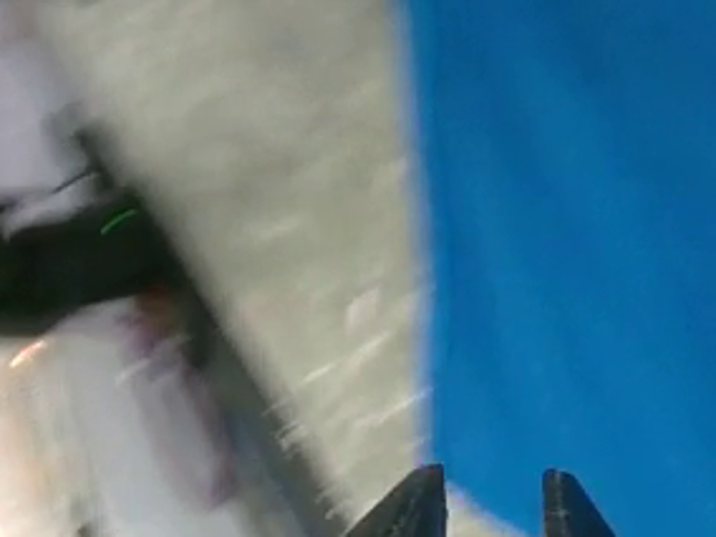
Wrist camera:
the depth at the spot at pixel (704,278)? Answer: approximately 23.5 cm
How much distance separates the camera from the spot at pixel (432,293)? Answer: approximately 35.2 cm
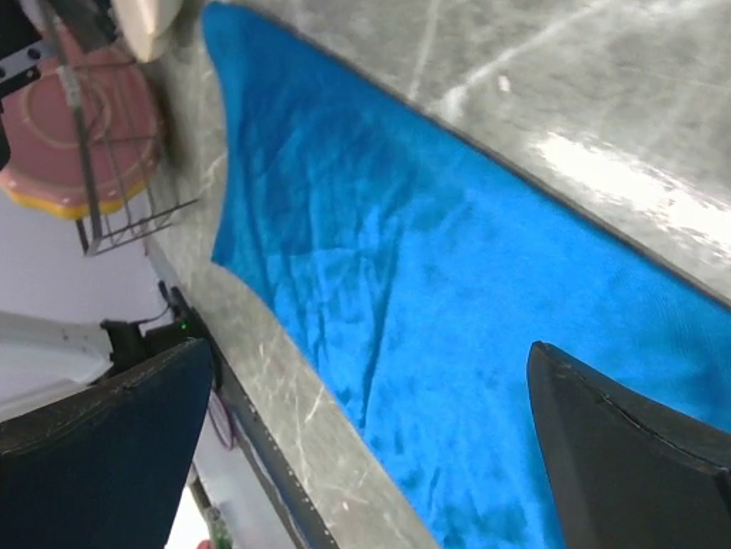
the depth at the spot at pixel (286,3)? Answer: approximately 34.3 cm
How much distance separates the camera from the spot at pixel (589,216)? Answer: approximately 19.2 cm
